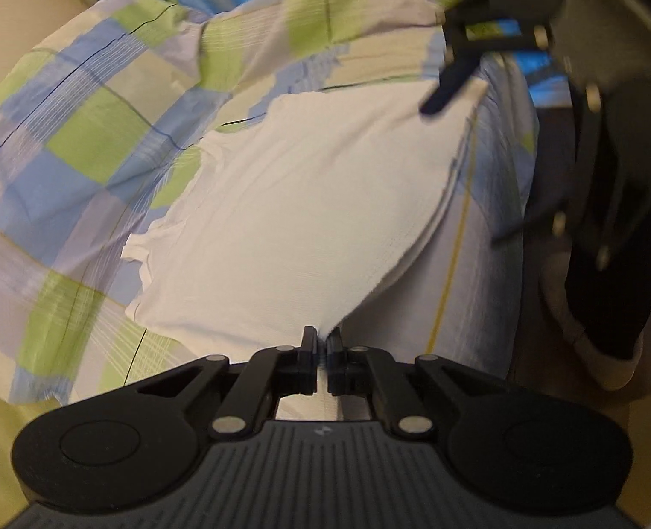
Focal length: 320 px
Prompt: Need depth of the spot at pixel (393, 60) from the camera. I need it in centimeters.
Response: 33.9

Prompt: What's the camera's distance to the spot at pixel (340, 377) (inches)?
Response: 4.2

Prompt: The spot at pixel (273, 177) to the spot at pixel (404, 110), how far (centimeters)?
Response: 14.5

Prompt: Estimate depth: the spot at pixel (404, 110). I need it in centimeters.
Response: 26.9

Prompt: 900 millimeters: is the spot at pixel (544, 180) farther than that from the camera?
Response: No.

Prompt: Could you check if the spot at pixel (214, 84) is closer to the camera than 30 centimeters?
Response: No.

